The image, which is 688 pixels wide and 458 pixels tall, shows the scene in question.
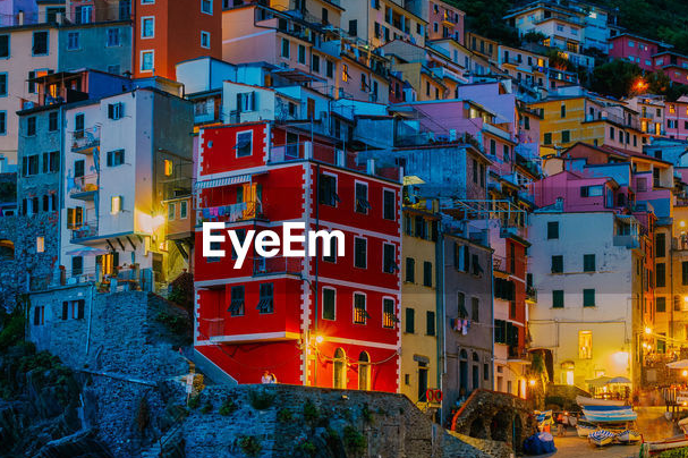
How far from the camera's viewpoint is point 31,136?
73.7 m

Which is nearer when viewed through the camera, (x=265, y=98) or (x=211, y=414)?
(x=211, y=414)

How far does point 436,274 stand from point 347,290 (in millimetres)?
8210

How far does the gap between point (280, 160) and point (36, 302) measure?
16.8 metres

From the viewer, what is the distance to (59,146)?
72.2 m

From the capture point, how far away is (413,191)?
7200cm

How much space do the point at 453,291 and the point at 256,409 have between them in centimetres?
1705

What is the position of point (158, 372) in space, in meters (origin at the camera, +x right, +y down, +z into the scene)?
(-8.21, 6.34, 59.61)

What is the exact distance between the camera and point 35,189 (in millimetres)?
72815

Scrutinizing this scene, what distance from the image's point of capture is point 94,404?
61536 mm

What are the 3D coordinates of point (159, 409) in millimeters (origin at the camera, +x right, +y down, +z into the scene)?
(-7990, 7828, 58369)

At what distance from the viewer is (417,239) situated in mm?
65356

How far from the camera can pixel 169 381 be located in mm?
58836

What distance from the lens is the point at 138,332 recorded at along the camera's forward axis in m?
61.4

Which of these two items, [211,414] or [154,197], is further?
[154,197]

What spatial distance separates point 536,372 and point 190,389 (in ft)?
93.1

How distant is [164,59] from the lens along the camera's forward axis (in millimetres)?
79131

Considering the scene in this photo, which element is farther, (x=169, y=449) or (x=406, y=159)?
(x=406, y=159)

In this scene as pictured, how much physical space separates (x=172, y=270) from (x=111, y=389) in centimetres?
723

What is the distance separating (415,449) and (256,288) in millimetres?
9864

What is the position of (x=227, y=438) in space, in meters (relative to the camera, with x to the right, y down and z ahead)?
(-4.71, 8.45, 54.39)
